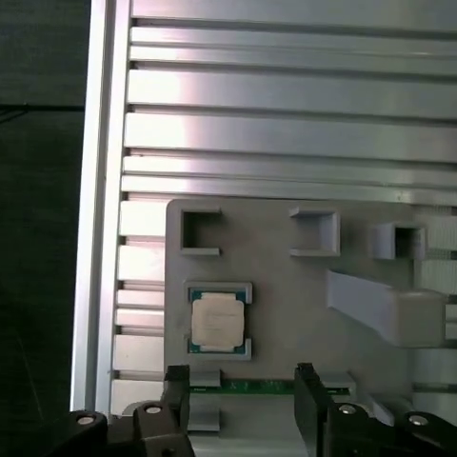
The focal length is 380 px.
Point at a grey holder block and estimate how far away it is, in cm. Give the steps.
Pixel: (407, 318)
Opposite edges: (380, 336), (389, 286)
Size in pixels = sqrt((389 - 380)**2 + (336 - 286)**2) = 51 px
Actual size ~ 2.7 cm
Distance = focal length * actual size / size in pixels = 380 * 2.7 / 51 = 20.1 cm
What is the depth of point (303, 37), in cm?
34.2
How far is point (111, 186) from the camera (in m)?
0.339
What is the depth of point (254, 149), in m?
0.340
